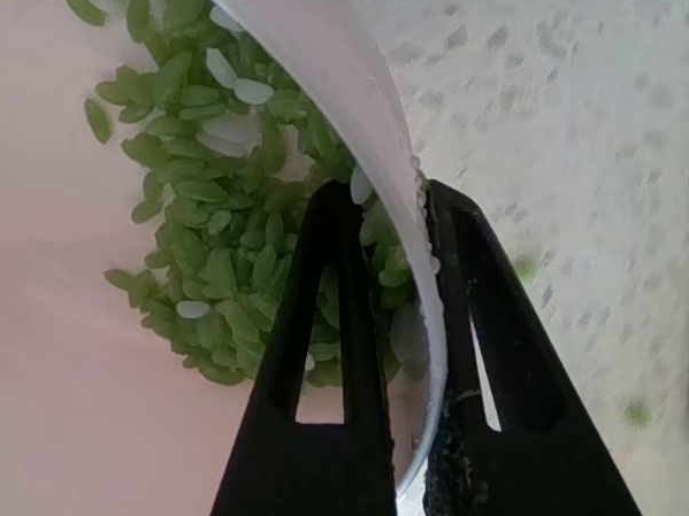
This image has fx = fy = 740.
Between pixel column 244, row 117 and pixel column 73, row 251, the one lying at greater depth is pixel column 73, row 251.
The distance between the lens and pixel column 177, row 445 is 0.174 metres.
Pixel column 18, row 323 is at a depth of 0.182 metres.
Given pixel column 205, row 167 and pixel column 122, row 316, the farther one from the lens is pixel column 122, row 316.
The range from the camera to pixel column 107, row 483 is 0.169 metres.
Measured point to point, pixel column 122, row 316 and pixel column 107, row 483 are 0.040 metres apart.
